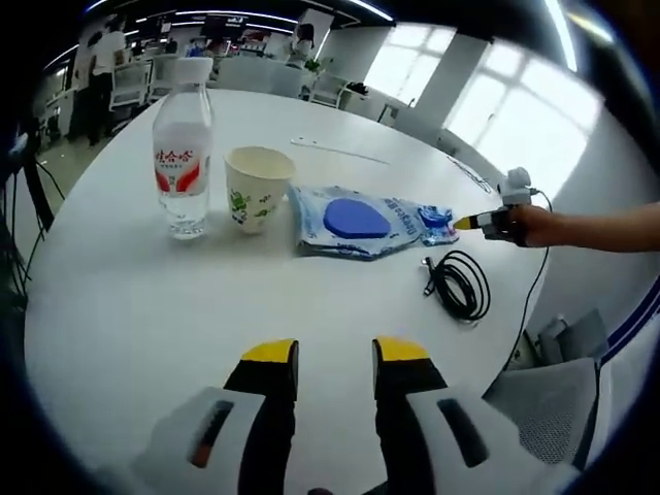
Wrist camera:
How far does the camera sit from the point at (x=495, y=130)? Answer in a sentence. The point at (x=495, y=130) lies at roughly 1.809 meters from the camera.
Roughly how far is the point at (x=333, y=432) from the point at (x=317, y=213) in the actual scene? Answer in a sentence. Measured in 3D, the distance from the point at (x=333, y=432) to the point at (x=317, y=213) is 0.247 meters.
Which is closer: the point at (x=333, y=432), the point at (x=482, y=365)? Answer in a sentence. Between the point at (x=333, y=432) and the point at (x=482, y=365), the lens is nearest to the point at (x=333, y=432).
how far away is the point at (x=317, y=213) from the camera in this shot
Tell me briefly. The depth of the point at (x=317, y=213) is 0.282 meters.
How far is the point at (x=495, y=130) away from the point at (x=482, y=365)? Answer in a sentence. In the real scene, the point at (x=495, y=130) and the point at (x=482, y=365) are separated by 2.799 meters, point to point.
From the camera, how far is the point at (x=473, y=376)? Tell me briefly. The point at (x=473, y=376) sits 0.204 meters from the camera.
